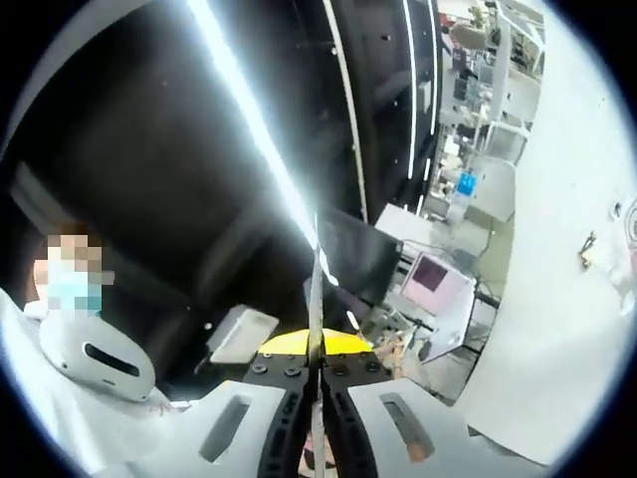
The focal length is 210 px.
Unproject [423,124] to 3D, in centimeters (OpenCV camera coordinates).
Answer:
(253.9, -269.3, 397.5)

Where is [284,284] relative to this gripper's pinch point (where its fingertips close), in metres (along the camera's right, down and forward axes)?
(-0.515, 0.663, 3.157)

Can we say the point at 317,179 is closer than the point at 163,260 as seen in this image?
No

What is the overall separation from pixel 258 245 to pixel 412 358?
2147 millimetres

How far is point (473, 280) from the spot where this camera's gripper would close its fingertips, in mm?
709

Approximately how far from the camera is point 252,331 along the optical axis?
2.603 m

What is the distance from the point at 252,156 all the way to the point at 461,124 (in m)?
4.190

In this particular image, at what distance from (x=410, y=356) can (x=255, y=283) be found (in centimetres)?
217.9

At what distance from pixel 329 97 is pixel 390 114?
1667 mm

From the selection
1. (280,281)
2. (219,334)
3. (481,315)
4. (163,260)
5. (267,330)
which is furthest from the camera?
(280,281)

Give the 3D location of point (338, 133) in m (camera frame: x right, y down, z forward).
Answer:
(0.326, -1.486, 2.709)

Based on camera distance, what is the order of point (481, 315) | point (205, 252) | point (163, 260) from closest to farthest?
point (481, 315) → point (163, 260) → point (205, 252)

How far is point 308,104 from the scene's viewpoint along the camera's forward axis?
83.49 inches

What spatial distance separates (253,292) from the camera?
9.335ft

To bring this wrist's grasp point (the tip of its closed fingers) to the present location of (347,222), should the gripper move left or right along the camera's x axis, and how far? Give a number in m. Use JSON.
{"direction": "right", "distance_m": 0.094}

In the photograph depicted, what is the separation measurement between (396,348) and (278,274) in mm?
2092

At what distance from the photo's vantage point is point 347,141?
290.5 cm

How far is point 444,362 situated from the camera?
1.259m

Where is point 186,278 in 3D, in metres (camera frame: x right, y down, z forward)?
(-1.438, 0.437, 2.008)

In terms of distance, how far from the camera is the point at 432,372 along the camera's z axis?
4.139ft

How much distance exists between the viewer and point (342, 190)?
334.1 cm

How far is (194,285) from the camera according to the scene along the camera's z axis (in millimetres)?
2112

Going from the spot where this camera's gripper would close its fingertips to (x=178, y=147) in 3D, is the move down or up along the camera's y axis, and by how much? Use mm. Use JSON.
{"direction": "up", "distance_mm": 869}

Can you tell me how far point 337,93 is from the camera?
2307 mm

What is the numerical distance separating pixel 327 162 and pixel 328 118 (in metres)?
0.644

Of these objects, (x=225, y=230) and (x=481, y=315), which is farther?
(x=225, y=230)

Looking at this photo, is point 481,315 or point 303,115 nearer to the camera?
point 481,315
